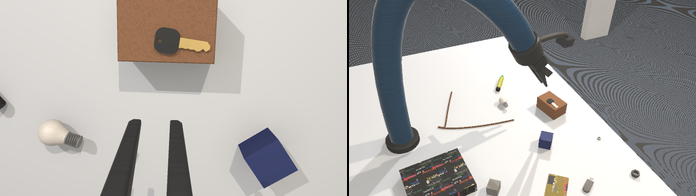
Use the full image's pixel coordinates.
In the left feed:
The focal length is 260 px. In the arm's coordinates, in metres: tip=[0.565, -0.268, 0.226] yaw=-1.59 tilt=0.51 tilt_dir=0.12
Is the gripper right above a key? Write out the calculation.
Key: pixel (176, 42)
Going straight down, the gripper lands at: (176, 85)
Gap right in the picture: about 0.003 m
Gap up in the picture: about 0.042 m
Picture right, in the arm's axes = (cos(yaw), sin(yaw)) = (cos(-1.59), sin(-1.59)) = (-0.019, -1.000)
Picture up, in the arm's axes = (-sin(yaw), cos(yaw)) = (1.000, -0.019)
Move = gap right * picture right + gap up * picture up = 0.003 * (-0.019, -1.000) + 0.042 * (1.000, -0.019) = (0.042, -0.004) m
Goal = tip + move = (0.565, -0.268) + (0.042, -0.004) = (0.607, -0.272) m
Length of the move = sqrt(0.042^2 + (-0.004)^2) = 0.042 m
Lined up (within 0.02 m)? 0.042 >= 0.02, so no
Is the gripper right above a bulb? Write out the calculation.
Bulb: pixel (57, 134)
Going straight down, the gripper lands at: (176, 85)
Gap right in the picture: about -0.116 m
Gap up in the picture: about -0.051 m
Picture right, in the arm's axes = (cos(yaw), sin(yaw)) = (cos(-1.59), sin(-1.59)) = (-0.019, -1.000)
Picture up, in the arm's axes = (-sin(yaw), cos(yaw)) = (1.000, -0.019)
Move = gap right * picture right + gap up * picture up = -0.116 * (-0.019, -1.000) + (-0.051) * (1.000, -0.019) = (-0.049, 0.117) m
Goal = tip + move = (0.565, -0.268) + (-0.049, 0.117) = (0.516, -0.151) m
Length of the move = sqrt((-0.049)^2 + 0.117^2) = 0.127 m
Lined up (within 0.02 m)? 0.127 >= 0.02, so no
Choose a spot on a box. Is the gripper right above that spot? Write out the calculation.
Box: pixel (166, 15)
Going straight down, the gripper lands at: (176, 85)
Gap right in the picture: about -0.006 m
Gap up in the picture: about 0.064 m
Picture right, in the arm's axes = (cos(yaw), sin(yaw)) = (cos(-1.59), sin(-1.59)) = (-0.019, -1.000)
Picture up, in the arm's axes = (-sin(yaw), cos(yaw)) = (1.000, -0.019)
Move = gap right * picture right + gap up * picture up = -0.006 * (-0.019, -1.000) + 0.064 * (1.000, -0.019) = (0.064, 0.005) m
Goal = tip + move = (0.565, -0.268) + (0.064, 0.005) = (0.629, -0.263) m
Length of the move = sqrt(0.064^2 + 0.005^2) = 0.064 m
Lined up (within 0.02 m)? 0.064 >= 0.02, so no
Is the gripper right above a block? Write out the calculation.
Block: pixel (267, 158)
Going straight down, the gripper lands at: (176, 85)
Gap right in the picture: about 0.087 m
Gap up in the picture: about -0.057 m
Picture right, in the arm's axes = (cos(yaw), sin(yaw)) = (cos(-1.59), sin(-1.59)) = (-0.019, -1.000)
Picture up, in the arm's axes = (-sin(yaw), cos(yaw)) = (1.000, -0.019)
Move = gap right * picture right + gap up * picture up = 0.087 * (-0.019, -1.000) + (-0.057) * (1.000, -0.019) = (-0.059, -0.086) m
Goal = tip + move = (0.565, -0.268) + (-0.059, -0.086) = (0.506, -0.354) m
Length of the move = sqrt((-0.059)^2 + (-0.086)^2) = 0.104 m
Lined up (within 0.02 m)? 0.104 >= 0.02, so no
